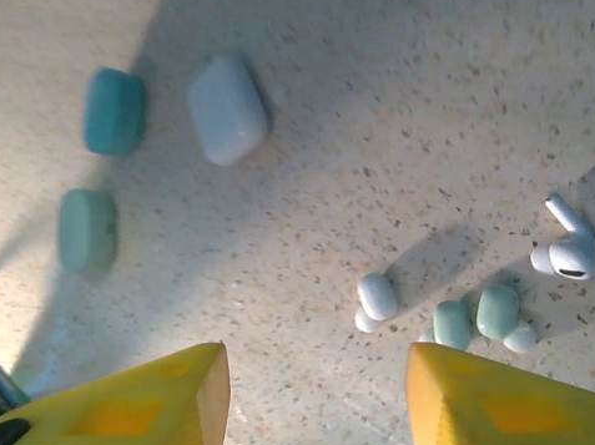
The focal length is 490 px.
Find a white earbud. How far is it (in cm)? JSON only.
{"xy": [573, 257], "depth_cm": 17.3}
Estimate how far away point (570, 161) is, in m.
0.188
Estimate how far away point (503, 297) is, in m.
0.189
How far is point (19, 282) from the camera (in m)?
0.421
